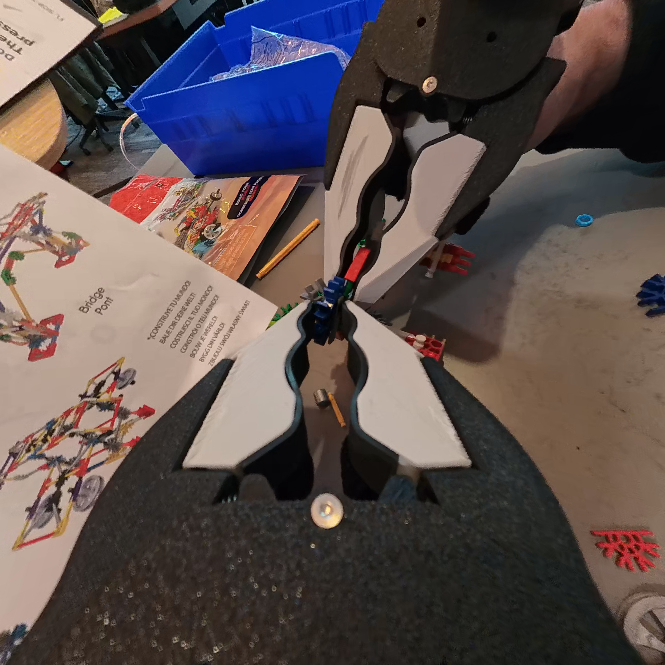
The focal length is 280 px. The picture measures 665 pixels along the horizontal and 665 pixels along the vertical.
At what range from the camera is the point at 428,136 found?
14.7 cm

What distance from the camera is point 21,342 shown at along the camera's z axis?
85mm

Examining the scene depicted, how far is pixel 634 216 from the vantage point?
0.197 m

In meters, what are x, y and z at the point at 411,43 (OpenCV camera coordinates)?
(0.034, -0.122, 0.118)

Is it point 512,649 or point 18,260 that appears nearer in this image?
point 512,649

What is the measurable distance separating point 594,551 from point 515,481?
129 mm

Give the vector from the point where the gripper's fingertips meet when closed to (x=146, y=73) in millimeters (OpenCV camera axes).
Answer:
(-1203, -1659, 1655)

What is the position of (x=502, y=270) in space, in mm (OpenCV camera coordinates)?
(126, -46, 207)

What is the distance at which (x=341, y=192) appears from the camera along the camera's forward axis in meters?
0.145

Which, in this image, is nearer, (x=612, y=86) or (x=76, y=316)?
(x=76, y=316)

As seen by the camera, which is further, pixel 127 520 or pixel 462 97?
pixel 462 97

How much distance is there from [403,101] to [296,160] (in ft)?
0.794

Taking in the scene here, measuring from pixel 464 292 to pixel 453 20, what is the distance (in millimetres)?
144

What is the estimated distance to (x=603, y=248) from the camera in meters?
0.193

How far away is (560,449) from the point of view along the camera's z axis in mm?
150

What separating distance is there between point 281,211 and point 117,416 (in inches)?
9.72

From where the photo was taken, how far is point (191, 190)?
0.380 metres

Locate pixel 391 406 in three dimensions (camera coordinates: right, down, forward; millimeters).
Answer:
(16, 20, 77)

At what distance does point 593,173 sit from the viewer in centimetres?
22.3

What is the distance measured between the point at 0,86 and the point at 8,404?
0.170 metres

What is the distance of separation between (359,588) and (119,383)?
9.4cm

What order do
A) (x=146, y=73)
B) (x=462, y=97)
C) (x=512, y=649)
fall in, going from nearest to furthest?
(x=512, y=649), (x=462, y=97), (x=146, y=73)

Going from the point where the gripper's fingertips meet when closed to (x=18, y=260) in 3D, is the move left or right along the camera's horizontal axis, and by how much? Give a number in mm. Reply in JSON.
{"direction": "left", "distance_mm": 101}

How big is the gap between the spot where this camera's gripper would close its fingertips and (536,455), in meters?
0.139

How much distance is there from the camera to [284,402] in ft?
0.255

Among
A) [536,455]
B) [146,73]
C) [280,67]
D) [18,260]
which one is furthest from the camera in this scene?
[146,73]

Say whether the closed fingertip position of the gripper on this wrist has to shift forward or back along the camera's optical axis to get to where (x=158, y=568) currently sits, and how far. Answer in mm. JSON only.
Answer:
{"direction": "back", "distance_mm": 108}
